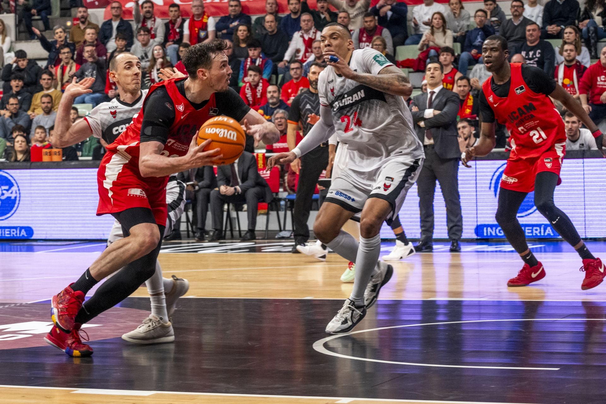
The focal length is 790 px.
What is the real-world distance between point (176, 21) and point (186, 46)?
206cm

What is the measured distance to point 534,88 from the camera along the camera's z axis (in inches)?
278

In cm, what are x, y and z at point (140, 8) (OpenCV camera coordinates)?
(-356, -423, 1728)

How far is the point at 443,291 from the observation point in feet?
23.2

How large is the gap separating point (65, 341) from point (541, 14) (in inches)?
473

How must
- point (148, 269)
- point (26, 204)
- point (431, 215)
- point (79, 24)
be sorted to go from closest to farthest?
point (148, 269), point (431, 215), point (26, 204), point (79, 24)

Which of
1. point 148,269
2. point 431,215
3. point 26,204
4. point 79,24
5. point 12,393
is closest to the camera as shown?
point 12,393

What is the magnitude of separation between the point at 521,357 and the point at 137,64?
3368 millimetres

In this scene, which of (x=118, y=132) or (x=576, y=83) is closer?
(x=118, y=132)

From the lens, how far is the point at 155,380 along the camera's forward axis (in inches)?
154

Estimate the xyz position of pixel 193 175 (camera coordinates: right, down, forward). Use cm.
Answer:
(-187, -46, 1352)

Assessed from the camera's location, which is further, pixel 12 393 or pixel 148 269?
pixel 148 269

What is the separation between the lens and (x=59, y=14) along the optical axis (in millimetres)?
19812

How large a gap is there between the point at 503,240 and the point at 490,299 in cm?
564

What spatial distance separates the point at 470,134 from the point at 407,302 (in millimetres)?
6164

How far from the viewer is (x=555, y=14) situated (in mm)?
14078

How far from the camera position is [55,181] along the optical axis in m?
13.7

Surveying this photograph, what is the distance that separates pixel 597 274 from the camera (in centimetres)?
685

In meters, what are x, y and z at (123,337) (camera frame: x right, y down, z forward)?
(-1.16, 0.88, 5.11)

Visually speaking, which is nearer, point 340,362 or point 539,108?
point 340,362

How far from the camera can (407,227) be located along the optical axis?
1218 cm

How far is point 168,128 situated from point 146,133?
15 centimetres

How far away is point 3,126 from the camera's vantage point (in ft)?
53.1
